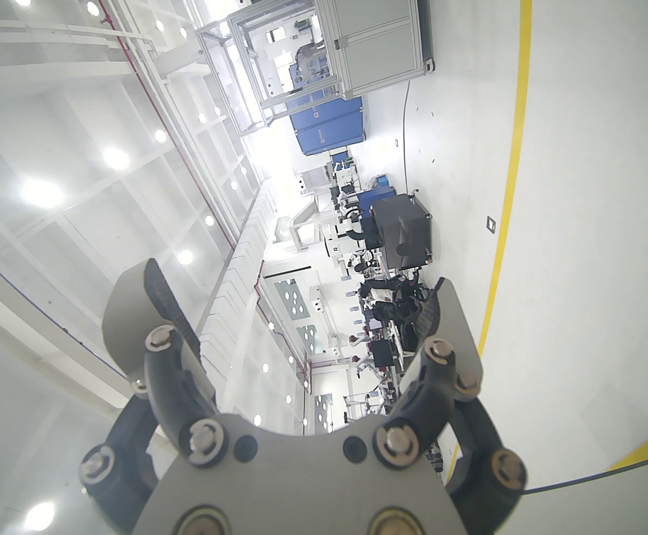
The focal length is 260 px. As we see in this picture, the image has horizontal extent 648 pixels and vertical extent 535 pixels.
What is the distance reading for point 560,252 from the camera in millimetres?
1271

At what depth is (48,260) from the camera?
9.567 ft

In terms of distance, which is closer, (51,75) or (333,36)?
(333,36)

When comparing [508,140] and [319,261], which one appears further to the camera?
[319,261]

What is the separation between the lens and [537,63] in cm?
113.4

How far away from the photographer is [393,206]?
349.3 cm

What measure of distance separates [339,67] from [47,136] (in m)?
4.153

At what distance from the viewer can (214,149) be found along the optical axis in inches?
261.73

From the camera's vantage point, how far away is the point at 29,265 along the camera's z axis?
2.616 m

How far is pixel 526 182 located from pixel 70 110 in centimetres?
575.2

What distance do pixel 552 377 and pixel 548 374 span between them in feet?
0.110

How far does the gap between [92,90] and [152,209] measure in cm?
222.5

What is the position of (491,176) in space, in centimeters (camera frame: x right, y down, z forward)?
(111.7, -60.8, 173.6)

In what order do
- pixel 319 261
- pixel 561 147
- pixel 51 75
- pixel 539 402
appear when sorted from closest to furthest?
pixel 561 147 → pixel 539 402 → pixel 51 75 → pixel 319 261

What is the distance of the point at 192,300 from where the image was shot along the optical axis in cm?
561.9

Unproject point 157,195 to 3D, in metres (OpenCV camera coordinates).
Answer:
(-3.384, -1.462, 4.923)

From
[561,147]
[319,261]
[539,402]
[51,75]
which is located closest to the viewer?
[561,147]

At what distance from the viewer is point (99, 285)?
368.1 centimetres

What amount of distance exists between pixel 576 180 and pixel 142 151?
243.69 inches

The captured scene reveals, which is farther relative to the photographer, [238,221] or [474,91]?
[238,221]

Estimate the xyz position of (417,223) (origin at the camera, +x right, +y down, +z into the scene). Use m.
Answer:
(1.098, -0.519, 3.073)

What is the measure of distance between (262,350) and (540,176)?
21.794ft

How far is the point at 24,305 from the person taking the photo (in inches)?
78.00
